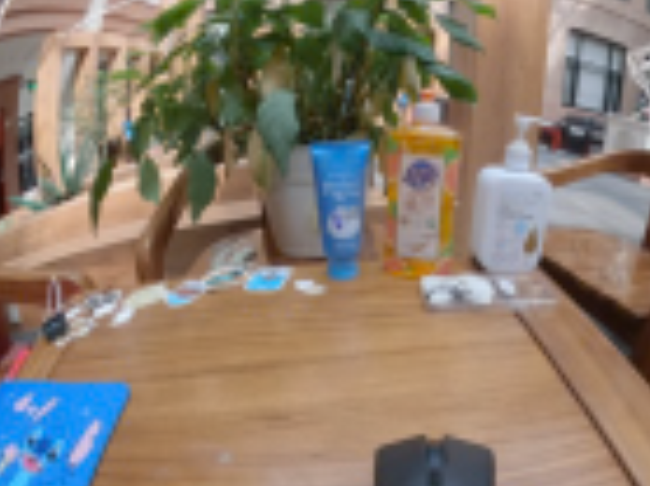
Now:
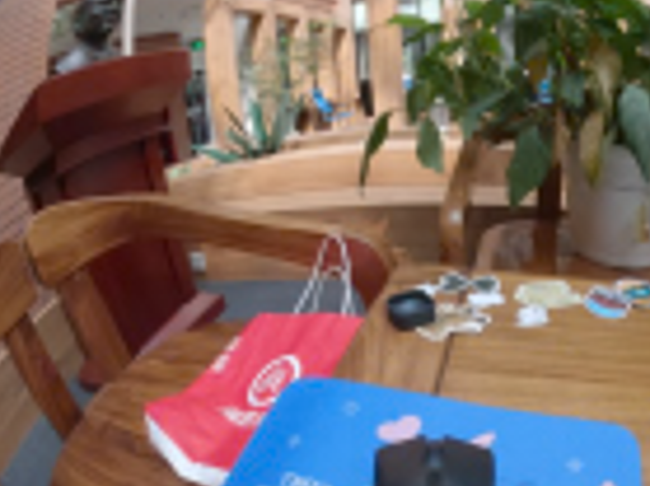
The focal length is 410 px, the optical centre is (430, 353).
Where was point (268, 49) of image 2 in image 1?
[88, 85]
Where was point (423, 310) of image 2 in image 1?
[57, 326]
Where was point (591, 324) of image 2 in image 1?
[160, 313]
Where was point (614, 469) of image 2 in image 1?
[105, 412]
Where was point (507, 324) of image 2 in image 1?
[105, 326]
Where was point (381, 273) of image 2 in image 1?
hidden
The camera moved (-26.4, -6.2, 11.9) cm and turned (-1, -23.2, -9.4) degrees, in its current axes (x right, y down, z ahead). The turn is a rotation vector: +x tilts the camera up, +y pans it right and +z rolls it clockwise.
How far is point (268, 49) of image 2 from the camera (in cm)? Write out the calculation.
In image 1: (88, 85)
Lens distortion: too large to triangulate
Depth by eye ≈ 420.3 cm
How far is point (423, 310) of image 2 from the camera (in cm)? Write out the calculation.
In image 1: (57, 326)
Lens distortion: too large to triangulate
Depth by eye ≈ 35.5 cm
